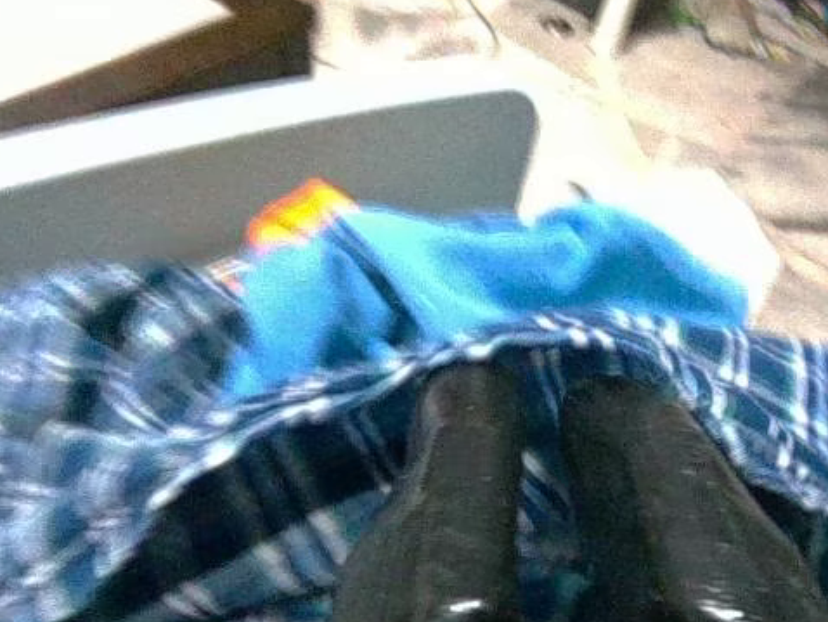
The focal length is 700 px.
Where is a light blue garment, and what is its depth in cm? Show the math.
Location: (381, 283)
Edges: (246, 311), (683, 248)
Size in pixels = sqrt((683 - 246)^2 + (311 - 248)^2) = 442 px
Actual size ≈ 11.6 cm
Distance = focal length * actual size / size in pixels = 700 * 11.6 / 442 = 18.4 cm
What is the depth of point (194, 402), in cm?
16.5
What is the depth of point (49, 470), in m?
0.141
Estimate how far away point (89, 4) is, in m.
0.723
